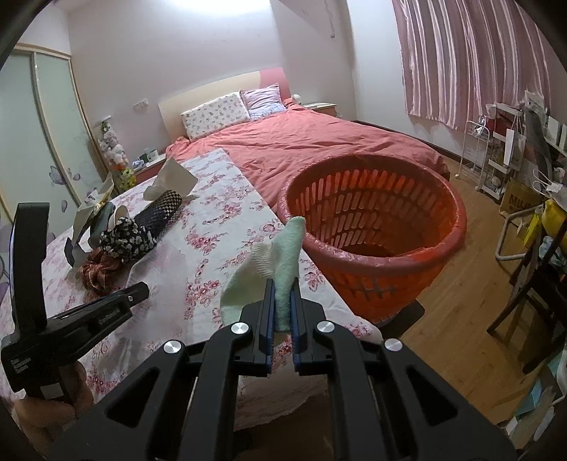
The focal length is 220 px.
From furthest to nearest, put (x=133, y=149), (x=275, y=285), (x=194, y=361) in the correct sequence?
(x=133, y=149)
(x=275, y=285)
(x=194, y=361)

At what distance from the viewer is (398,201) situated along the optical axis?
1.164 ft

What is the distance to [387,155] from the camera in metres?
0.34

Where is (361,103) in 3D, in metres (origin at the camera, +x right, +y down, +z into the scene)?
(1.087, -1.793, 2.556)

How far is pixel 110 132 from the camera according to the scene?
59.55 inches

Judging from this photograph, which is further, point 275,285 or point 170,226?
point 170,226

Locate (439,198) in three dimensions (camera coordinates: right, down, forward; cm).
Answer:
(23.6, -5.1, 26.9)

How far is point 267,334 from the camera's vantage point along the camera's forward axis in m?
0.08

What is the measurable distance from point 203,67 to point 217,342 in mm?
2539

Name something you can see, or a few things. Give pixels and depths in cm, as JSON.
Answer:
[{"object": "orange basket", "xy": [372, 227], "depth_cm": 42.7}, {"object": "red cover", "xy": [312, 142], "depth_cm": 116.1}, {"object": "pale green sock", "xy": [280, 255], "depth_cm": 12.6}]

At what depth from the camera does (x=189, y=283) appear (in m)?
0.19

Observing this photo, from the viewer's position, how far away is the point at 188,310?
16.5 cm

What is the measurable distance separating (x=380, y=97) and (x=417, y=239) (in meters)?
2.72

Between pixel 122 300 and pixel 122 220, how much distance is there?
6.04 inches

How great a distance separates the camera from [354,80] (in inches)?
94.72

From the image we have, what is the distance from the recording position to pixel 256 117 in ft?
6.49

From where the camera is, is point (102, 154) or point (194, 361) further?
point (102, 154)

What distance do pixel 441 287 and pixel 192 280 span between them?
3.387ft
